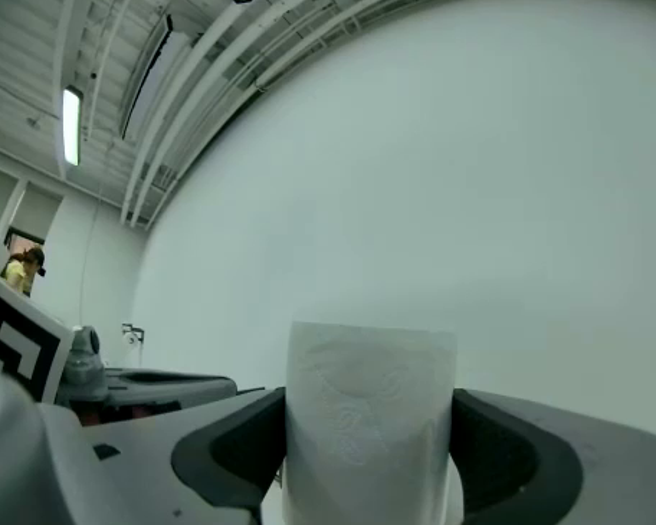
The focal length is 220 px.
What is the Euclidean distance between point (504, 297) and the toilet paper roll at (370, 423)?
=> 7.1 inches
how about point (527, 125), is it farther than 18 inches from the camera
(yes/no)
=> no
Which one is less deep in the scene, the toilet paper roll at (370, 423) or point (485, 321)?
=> the toilet paper roll at (370, 423)
